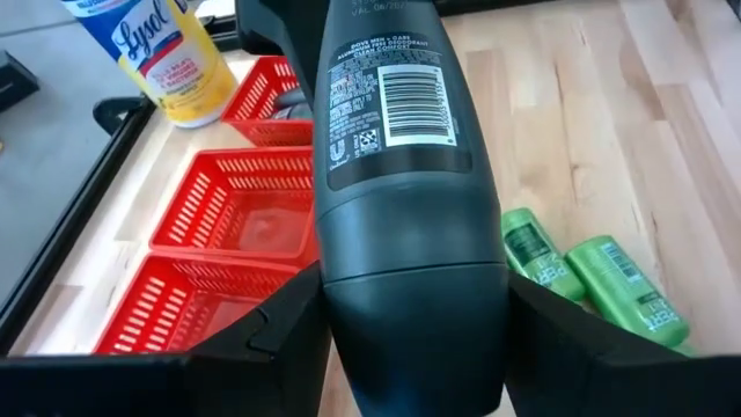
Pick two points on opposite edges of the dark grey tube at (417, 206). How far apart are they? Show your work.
Physical size: about 4.0 cm
Opposite edges: (315, 218), (497, 198)
Size in pixels = sqrt((497 - 315)^2 + (218 - 198)^2) = 183 px
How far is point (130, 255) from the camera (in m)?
0.40
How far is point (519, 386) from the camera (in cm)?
8.2
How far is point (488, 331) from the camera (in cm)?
7.3
